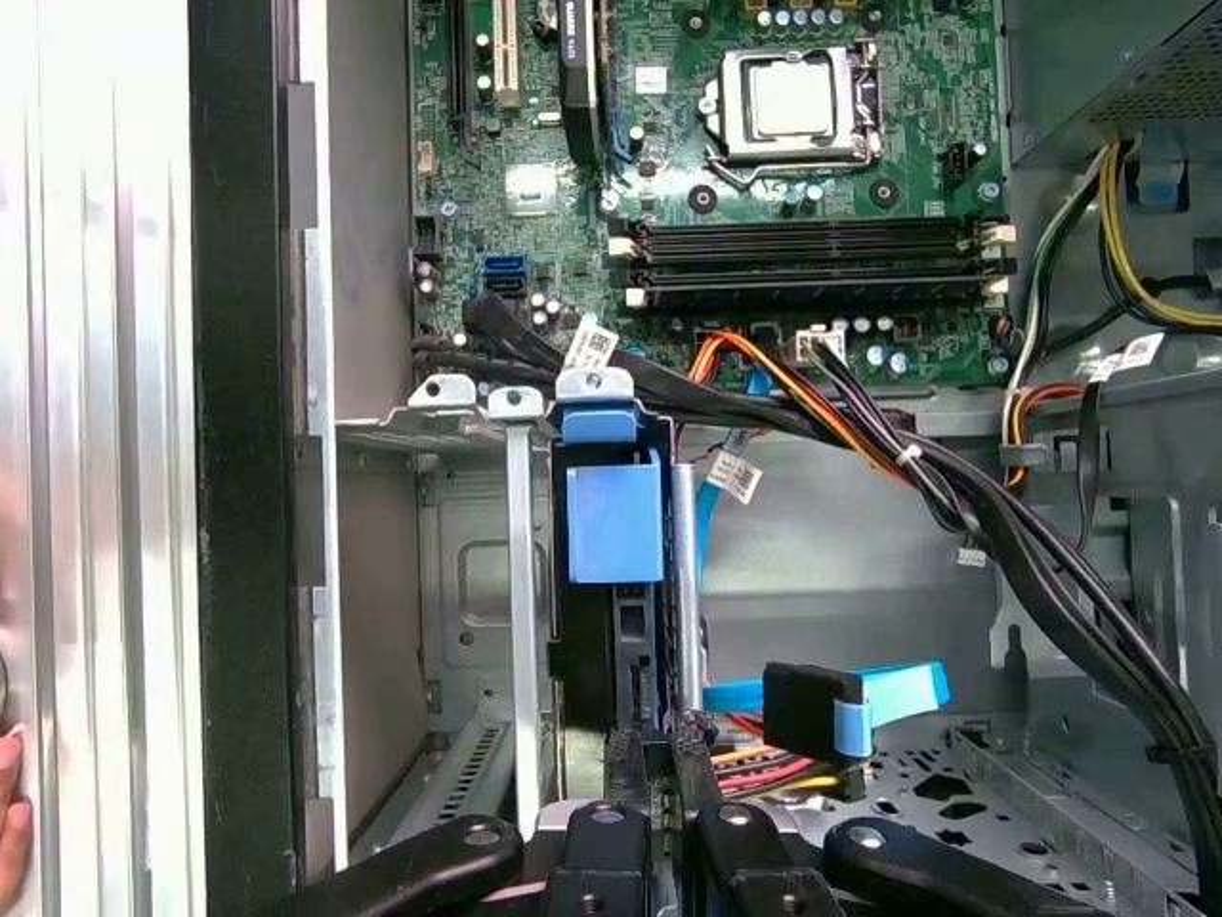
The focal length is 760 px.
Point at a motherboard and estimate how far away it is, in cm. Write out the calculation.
Pixel: (778, 172)
Endpoints: (413, 194), (1003, 194)
Span in the image = 1003 − 413 = 590 px
Actual span ≈ 24.4 cm
Depth = focal length × actual span / span in the image = 760 × 24.4 / 590 = 31.4 cm
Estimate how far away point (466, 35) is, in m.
0.311
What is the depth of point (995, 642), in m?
0.264
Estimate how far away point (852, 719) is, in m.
0.114
